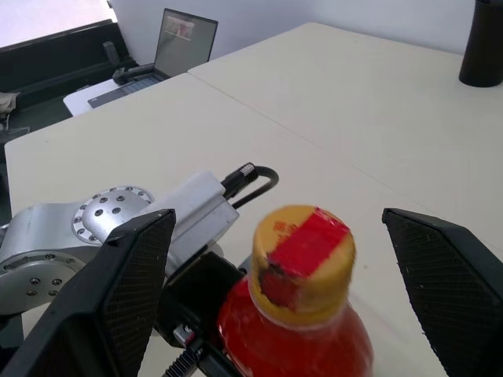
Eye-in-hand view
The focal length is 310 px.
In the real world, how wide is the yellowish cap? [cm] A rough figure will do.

3

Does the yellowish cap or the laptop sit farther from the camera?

laptop

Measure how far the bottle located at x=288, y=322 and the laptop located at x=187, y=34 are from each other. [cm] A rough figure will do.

110

